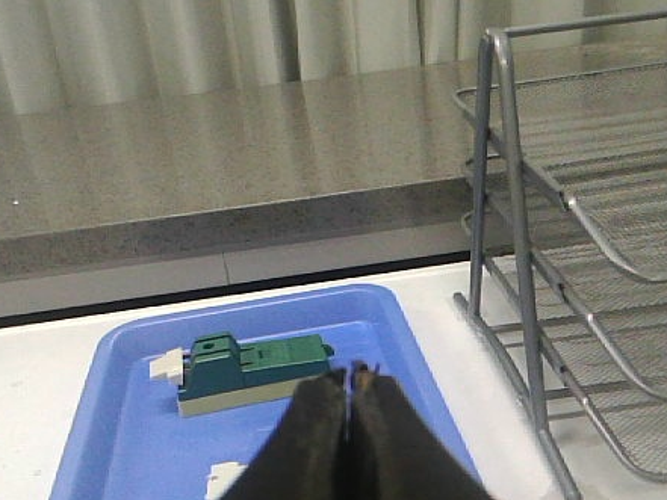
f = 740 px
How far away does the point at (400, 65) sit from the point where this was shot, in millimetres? 1267 millimetres
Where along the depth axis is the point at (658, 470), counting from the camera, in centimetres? 40.7 centimetres
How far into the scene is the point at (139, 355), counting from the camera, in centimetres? 65.7 centimetres
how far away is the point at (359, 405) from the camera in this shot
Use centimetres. 10.8 centimetres
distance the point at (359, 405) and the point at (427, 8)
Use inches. 47.7 inches
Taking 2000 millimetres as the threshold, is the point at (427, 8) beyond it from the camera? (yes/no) no
